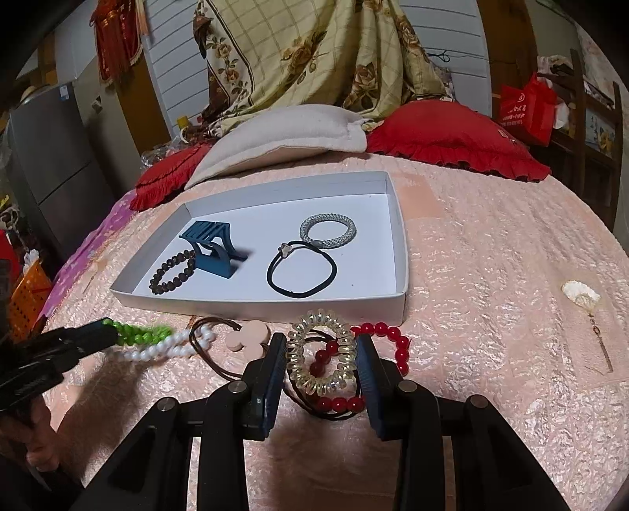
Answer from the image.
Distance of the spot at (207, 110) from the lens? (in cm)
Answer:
That's 84.9 centimeters.
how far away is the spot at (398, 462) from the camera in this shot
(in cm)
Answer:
About 9.9 centimeters from the camera.
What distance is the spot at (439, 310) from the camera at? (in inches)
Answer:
About 6.4 inches from the camera.
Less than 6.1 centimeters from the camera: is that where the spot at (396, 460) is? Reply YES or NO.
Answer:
NO.
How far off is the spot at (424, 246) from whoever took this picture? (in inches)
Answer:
Around 8.4 inches.
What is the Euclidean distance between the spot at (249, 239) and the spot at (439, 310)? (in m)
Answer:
Looks like 0.220 meters.
